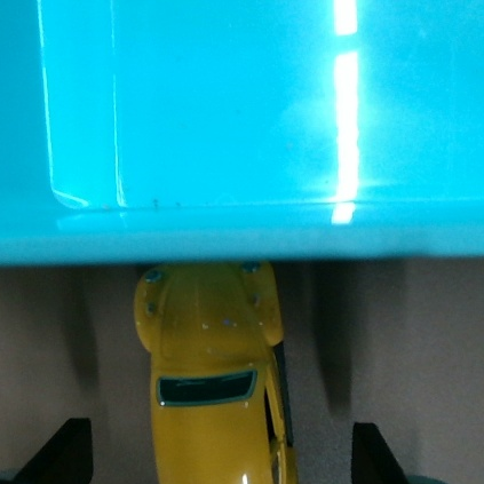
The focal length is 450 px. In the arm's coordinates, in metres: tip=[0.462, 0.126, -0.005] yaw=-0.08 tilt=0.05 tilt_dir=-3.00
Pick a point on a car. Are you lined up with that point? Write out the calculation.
Car: at (220, 422)
Going straight down, the gripper lands at: (223, 447)
Error right in the picture ≈ 0.003 m
Error up in the picture ≈ 0.023 m
Picture right, in the arm's axes = (cos(yaw), sin(yaw)) = (cos(-0.08), sin(-0.08)) = (0.997, -0.080)
Picture up, in the arm's axes = (-sin(yaw), cos(yaw)) = (0.080, 0.997)
Move = error right * picture right + error up * picture up = 0.003 * (0.997, -0.080) + 0.023 * (0.080, 0.997) = (0.005, 0.023) m
Target = tip + move = (0.462, 0.126) + (0.005, 0.023) = (0.467, 0.149) m
Distance to move = sqrt(0.005^2 + 0.023^2) = 0.024 m
Lined up (within 0.02 m)? 0.024 >= 0.02, so no
